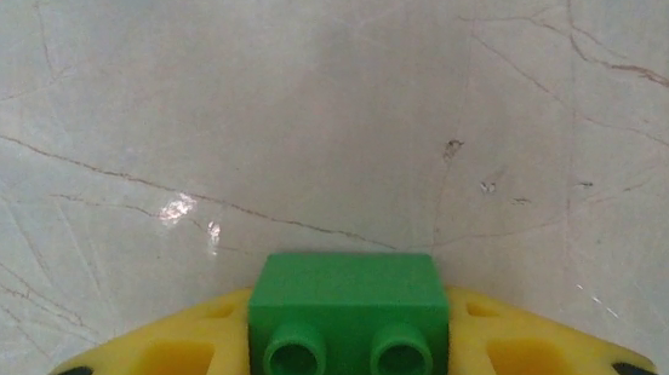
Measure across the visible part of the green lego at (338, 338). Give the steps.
Physical span ≈ 3.1 cm
Edges: (249, 338), (447, 338)
Apparent span = 447 - 249 = 198 px
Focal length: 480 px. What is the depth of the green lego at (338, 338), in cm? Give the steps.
Distance = focal length · physical span / apparent span = 480 · 3.1 / 198 = 7.5 cm
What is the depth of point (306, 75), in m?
0.09
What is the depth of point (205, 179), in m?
0.09
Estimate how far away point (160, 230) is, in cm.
9.5
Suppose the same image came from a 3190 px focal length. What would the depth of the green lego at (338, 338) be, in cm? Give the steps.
Distance = focal length · physical span / apparent span = 3190 · 3.1 / 198 = 49.9 cm
